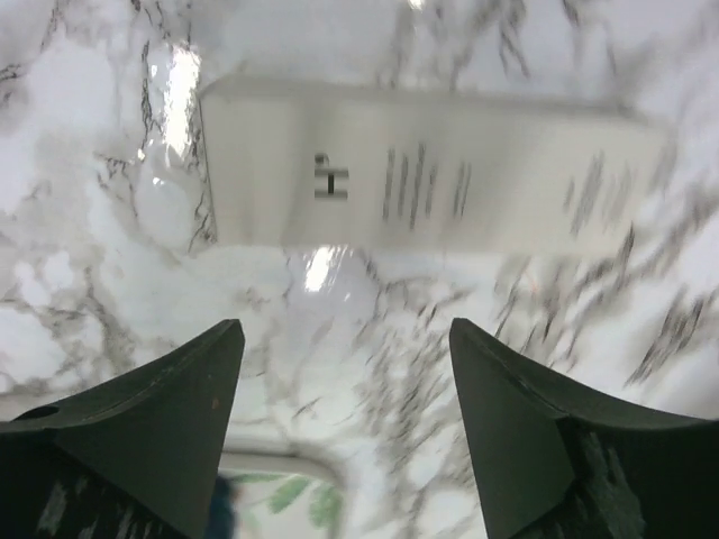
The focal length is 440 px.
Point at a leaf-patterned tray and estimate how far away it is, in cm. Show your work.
Pixel: (290, 496)
Edges: (238, 496), (343, 496)
Span in pixels = 343 - 238 = 105 px
Physical span ~ 7.6 cm
Depth = focal length * physical span / span in pixels = 440 * 7.6 / 105 = 31.8 cm
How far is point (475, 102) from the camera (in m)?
0.164
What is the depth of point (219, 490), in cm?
29.5
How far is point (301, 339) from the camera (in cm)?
24.6
